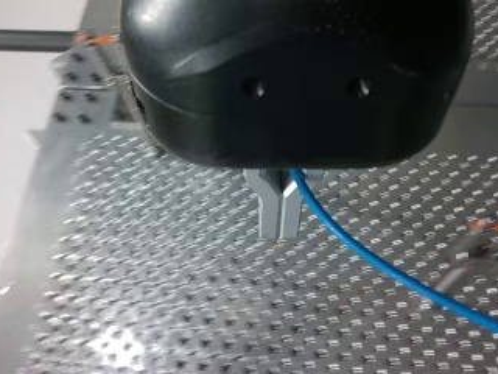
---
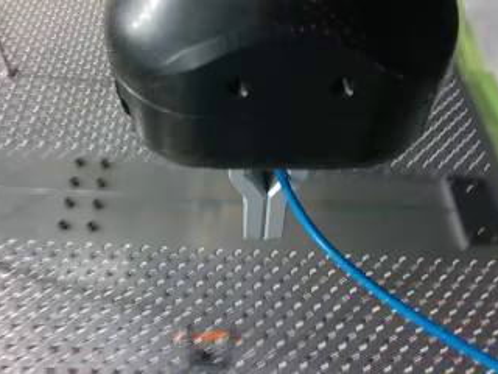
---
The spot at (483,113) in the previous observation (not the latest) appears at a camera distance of 0.517 m.
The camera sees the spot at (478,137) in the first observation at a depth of 0.502 m.
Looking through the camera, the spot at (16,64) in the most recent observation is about 0.654 m away.
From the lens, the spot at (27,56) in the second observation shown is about 0.665 m away.
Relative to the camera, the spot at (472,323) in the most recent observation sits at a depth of 0.487 m.
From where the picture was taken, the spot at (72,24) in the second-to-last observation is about 0.660 m away.
